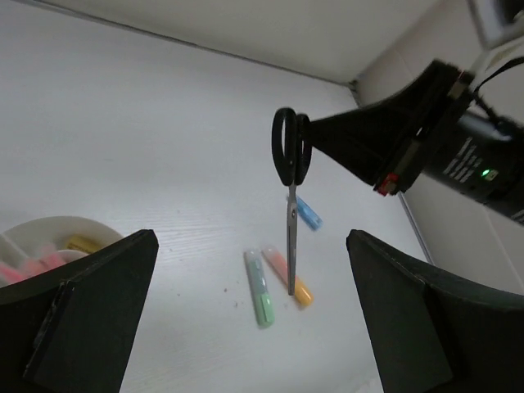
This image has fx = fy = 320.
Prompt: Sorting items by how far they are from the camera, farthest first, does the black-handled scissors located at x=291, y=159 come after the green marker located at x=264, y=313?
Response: yes

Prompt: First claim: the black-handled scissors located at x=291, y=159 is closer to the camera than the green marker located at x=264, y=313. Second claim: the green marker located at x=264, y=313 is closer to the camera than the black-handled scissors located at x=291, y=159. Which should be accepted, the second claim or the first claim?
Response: the first claim

